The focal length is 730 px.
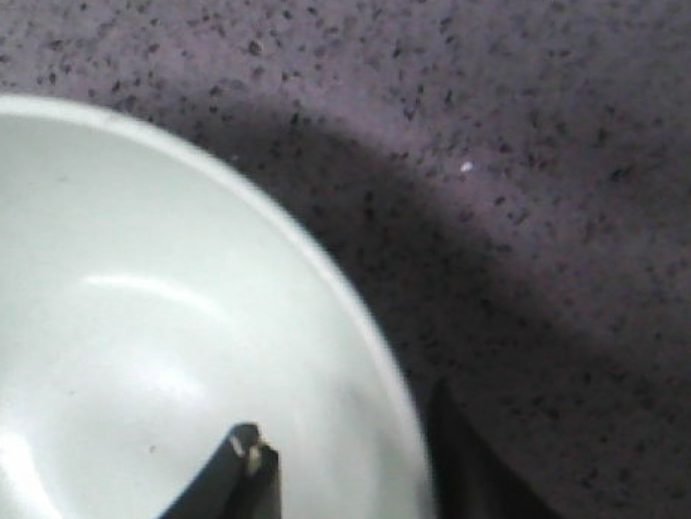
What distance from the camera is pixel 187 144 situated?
0.539ft

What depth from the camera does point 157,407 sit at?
15.9 cm

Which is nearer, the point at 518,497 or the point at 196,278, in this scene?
the point at 518,497

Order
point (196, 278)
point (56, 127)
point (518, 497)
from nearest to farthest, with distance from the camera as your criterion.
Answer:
point (518, 497)
point (56, 127)
point (196, 278)

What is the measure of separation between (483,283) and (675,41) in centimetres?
6.3

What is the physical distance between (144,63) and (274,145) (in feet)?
0.114

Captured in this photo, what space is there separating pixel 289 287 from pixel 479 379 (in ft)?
0.163

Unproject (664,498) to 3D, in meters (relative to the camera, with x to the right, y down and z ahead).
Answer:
(0.067, 0.050, 0.155)

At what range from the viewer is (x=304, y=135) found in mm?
162

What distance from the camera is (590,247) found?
0.156m

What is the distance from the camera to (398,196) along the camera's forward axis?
6.29 inches

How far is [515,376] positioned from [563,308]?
1.7cm

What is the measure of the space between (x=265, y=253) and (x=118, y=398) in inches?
2.10

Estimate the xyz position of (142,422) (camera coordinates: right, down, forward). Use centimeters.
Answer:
(-4.4, 3.6, 16.0)

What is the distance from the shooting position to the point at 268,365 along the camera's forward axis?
6.00 inches

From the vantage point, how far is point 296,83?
0.162 m

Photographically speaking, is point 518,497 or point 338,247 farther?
point 338,247

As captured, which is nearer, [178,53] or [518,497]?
[518,497]

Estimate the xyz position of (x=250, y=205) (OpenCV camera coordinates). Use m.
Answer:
(-0.015, -0.009, 0.119)

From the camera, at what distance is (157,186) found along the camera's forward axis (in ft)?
0.421

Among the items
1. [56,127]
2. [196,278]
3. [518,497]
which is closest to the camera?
[518,497]

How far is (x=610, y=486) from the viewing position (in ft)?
0.512

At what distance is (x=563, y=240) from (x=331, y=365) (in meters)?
0.058
